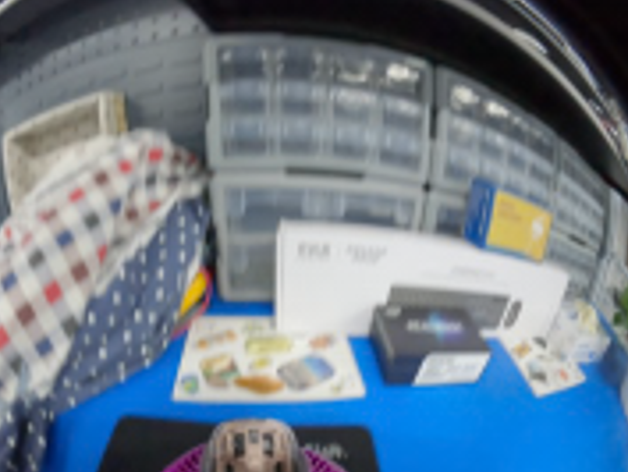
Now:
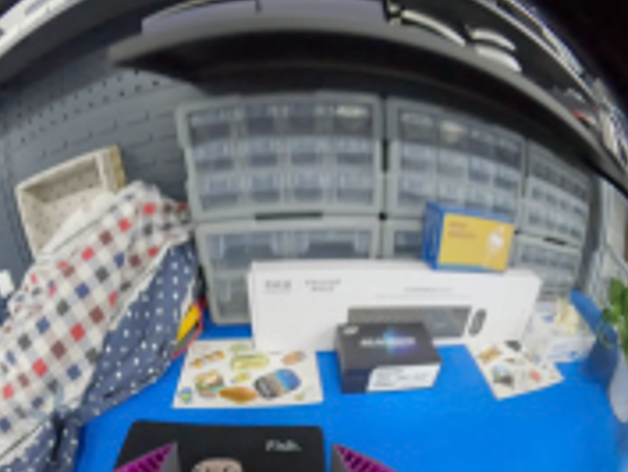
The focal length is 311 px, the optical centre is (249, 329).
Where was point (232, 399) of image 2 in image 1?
[251, 389]
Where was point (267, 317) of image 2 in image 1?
[296, 290]
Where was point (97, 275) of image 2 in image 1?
[86, 221]
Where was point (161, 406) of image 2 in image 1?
[157, 397]
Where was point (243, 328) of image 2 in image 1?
[257, 305]
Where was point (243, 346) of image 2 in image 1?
[258, 326]
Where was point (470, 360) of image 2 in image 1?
[505, 354]
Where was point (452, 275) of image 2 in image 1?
[496, 258]
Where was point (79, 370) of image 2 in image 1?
[52, 345]
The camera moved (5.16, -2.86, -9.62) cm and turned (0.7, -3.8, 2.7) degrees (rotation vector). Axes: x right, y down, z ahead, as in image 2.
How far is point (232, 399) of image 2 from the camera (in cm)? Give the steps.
In image 1: (251, 389)
Lens distortion: small
Without the rotation = (251, 389) rotated by (-0.7, 3.8, -2.7) degrees = (275, 392)
Shift in x = 275 - 232 = 43 px
Pixels from centre = 275 - 249 = 26 px
Depth = (focal length * move right - pixels from centre * move ahead) / shift = (311 * 5.16 - 26 * (-9.62)) / 43 = (1604.76 - (-250.12)) / 43 = 1854.88 / 43 = 43.1 cm
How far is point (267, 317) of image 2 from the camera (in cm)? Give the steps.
In image 1: (296, 290)
Lens distortion: small
Without the rotation = (296, 290) rotated by (-0.7, 3.8, -2.7) degrees = (315, 291)
Shift in x = 315 - 267 = 48 px
Pixels from centre = 315 - 249 = 66 px
Depth = (focal length * move right - pixels from centre * move ahead) / shift = (311 * 5.16 - 66 * (-9.62)) / 48 = (1604.76 - (-634.92)) / 48 = 2239.68 / 48 = 46.7 cm
